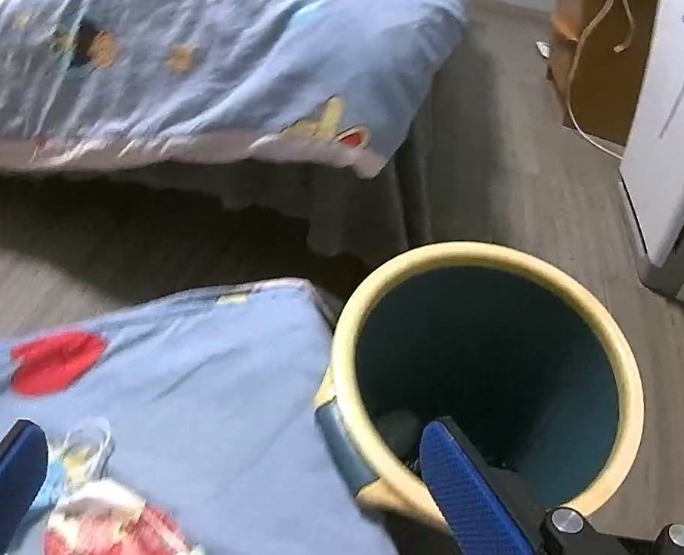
relative depth the spot at column 193, row 348 wrt the spot at column 74, row 466 (millimetres): 77
depth at the spot at column 290, row 121 (millimetres): 402
shallower of the spot at column 181, row 417 and the spot at column 578, row 380: spot at column 181, row 417
Distance (the spot at column 181, row 417, the spot at column 193, row 348) (millimetres): 61
depth to the spot at column 184, row 514 (millimetres): 264
the spot at column 540, row 19 distance to camera (millimetres): 2404
